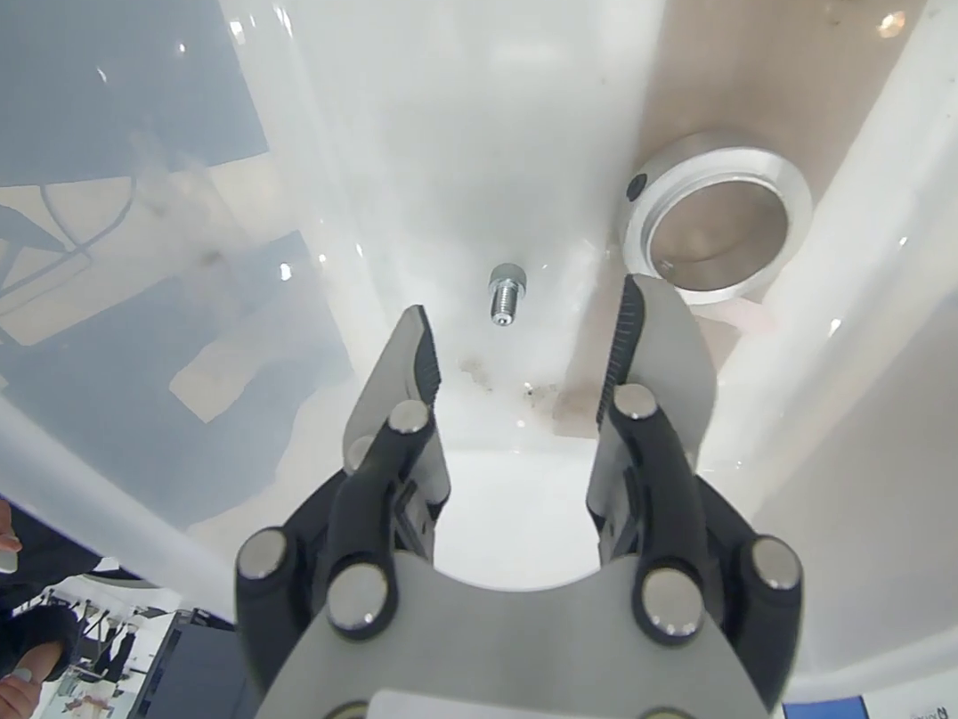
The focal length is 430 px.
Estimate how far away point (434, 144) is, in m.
0.115
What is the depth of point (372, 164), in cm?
11.9
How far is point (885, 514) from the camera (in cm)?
16.2
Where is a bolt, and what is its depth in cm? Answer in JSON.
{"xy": [504, 289], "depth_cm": 13.9}
